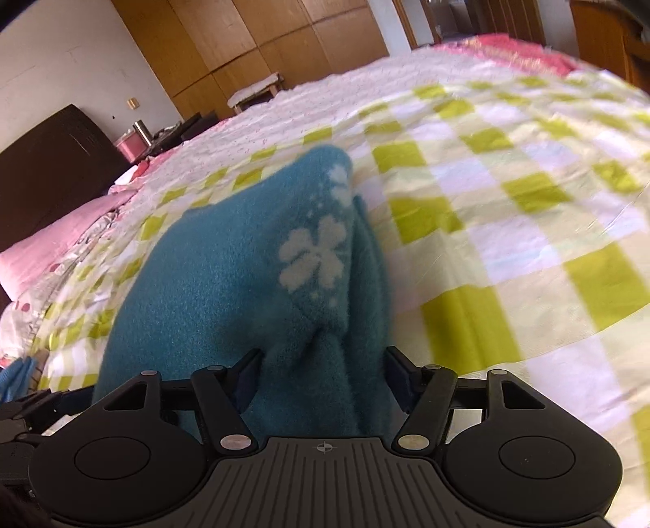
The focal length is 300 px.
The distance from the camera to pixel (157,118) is 1713 millimetres.
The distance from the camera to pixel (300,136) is 509 millimetres.
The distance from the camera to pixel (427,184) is 258 millimetres.
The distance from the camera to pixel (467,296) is 167 millimetres.
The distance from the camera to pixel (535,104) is 290 millimetres.
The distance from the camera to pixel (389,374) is 114 millimetres.
